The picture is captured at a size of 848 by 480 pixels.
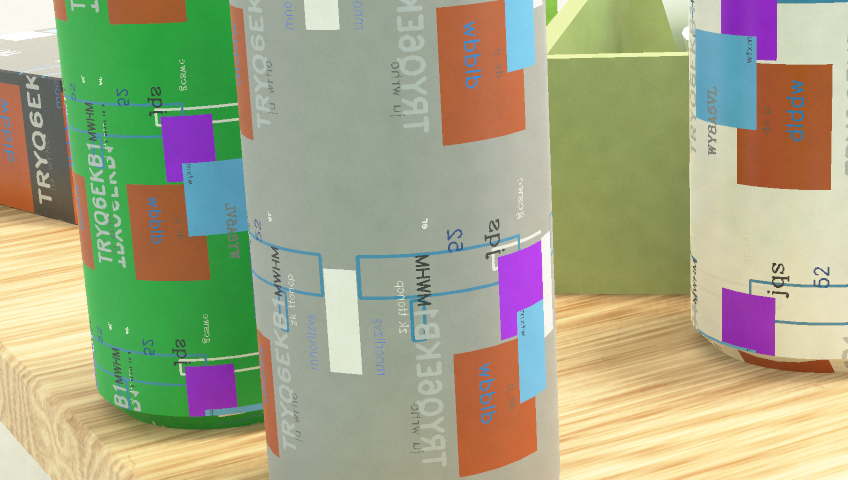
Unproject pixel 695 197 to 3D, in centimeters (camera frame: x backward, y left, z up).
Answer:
(-43.7, -7.5, 1.2)

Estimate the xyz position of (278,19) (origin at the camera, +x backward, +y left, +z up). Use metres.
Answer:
(-0.310, 0.028, 0.043)

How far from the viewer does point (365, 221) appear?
314 mm

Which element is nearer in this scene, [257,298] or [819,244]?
[257,298]

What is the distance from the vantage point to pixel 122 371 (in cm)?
40.7

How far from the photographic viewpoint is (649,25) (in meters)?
0.846

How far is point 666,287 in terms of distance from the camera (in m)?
0.497

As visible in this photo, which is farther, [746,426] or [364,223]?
[746,426]

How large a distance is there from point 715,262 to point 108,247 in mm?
161

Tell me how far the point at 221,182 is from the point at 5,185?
0.297 meters

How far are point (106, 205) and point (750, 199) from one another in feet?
0.543

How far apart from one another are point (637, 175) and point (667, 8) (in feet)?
0.841

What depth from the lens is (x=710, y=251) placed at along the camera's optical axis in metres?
0.432

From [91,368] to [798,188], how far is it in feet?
0.675

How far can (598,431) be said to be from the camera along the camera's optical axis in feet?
1.294

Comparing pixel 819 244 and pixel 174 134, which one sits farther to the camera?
pixel 819 244

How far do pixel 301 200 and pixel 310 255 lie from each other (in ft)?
0.037

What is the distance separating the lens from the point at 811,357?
0.419m

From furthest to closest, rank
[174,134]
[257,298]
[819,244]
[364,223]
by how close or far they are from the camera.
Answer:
[819,244], [174,134], [257,298], [364,223]

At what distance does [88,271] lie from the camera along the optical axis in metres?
0.411

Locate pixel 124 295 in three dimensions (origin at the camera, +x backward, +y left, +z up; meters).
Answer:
(-0.399, 0.075, -0.014)

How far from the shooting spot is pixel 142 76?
14.97 inches

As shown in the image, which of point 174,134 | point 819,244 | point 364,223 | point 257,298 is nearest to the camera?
point 364,223
